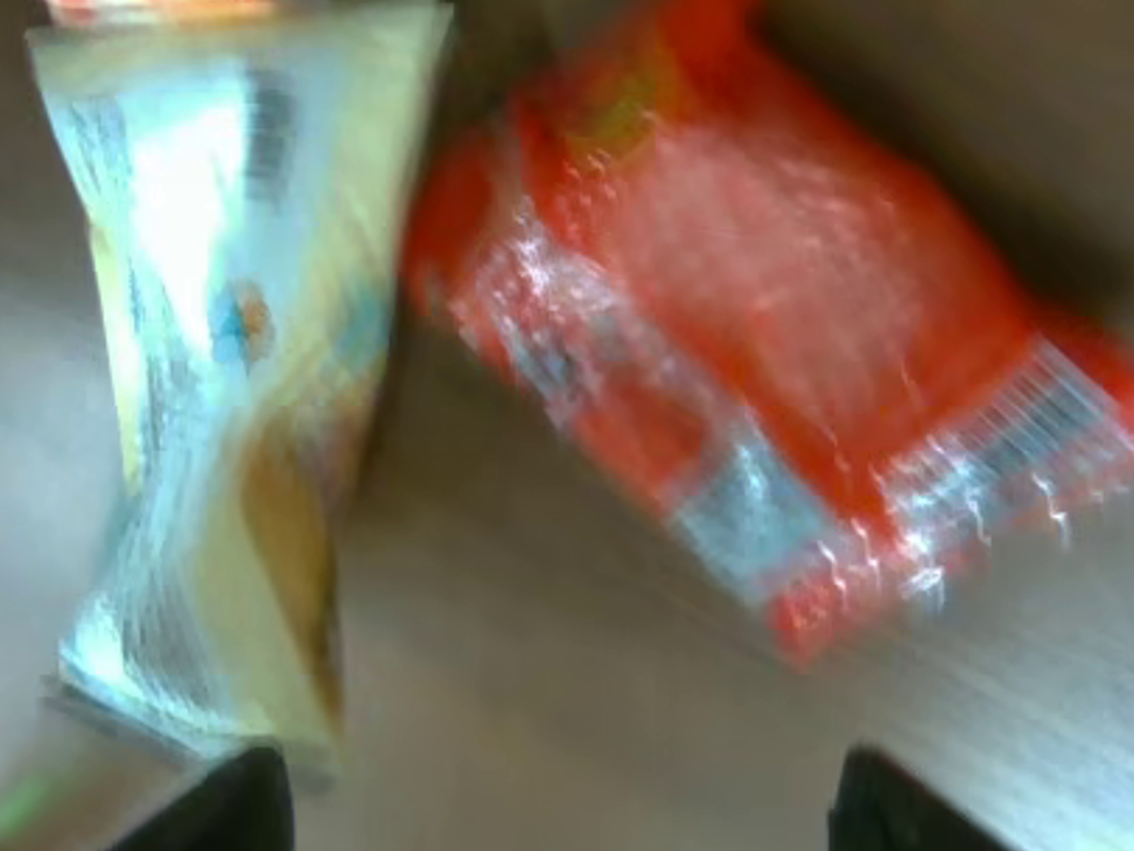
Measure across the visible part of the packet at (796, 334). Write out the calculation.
Physical size ≈ 14.7 cm
Edge pixels: (533, 82), (997, 528)
Size in the image = √((997 - 533)² + (528 - 82)²) = 644 px
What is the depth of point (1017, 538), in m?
0.21
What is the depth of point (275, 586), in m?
0.23
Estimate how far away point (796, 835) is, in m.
0.26
